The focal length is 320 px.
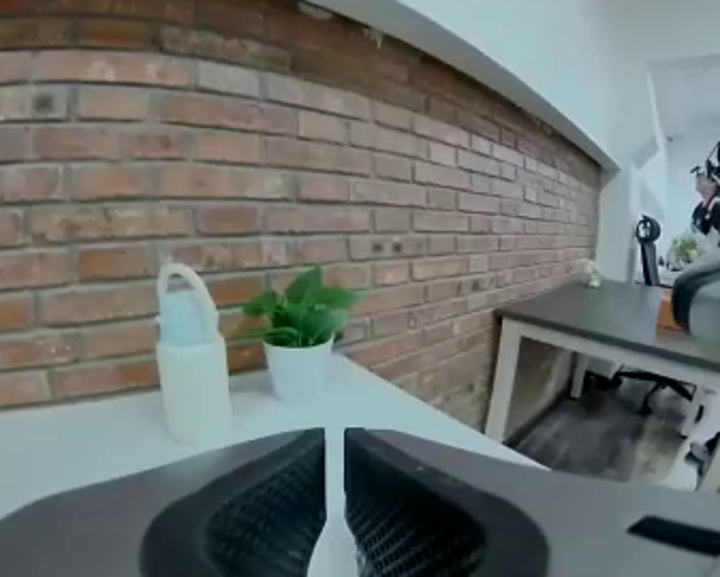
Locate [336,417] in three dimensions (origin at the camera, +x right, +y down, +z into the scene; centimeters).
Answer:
(-3.3, 19.1, 45.7)

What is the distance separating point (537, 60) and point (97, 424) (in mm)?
1394

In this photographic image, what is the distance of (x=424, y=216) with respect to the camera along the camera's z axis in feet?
2.644

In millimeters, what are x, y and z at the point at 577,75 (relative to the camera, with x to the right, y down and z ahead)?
(917, -863, 1057)

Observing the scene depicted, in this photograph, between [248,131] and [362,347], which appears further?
[362,347]

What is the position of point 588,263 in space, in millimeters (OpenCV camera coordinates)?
(1183, -119, 1497)

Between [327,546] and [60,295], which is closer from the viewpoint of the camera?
[327,546]

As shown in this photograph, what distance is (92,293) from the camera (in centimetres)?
40.2

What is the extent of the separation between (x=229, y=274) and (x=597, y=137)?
1658 mm

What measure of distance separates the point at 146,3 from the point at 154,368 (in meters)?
0.617

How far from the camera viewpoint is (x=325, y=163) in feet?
2.005

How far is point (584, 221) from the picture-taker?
5.384 ft

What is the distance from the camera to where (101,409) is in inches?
15.97

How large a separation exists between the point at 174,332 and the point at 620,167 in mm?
2394

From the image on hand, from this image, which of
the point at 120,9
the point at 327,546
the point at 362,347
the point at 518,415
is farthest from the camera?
the point at 518,415

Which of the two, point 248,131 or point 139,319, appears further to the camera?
point 248,131

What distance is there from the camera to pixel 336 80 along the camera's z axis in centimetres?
59.1

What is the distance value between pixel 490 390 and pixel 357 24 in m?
1.259

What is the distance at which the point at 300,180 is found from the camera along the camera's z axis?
0.584m

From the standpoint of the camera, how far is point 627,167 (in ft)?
5.533

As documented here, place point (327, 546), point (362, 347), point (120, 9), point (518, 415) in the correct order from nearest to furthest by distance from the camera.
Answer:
1. point (327, 546)
2. point (120, 9)
3. point (362, 347)
4. point (518, 415)

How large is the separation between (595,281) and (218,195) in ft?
5.678

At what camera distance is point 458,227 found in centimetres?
90.1
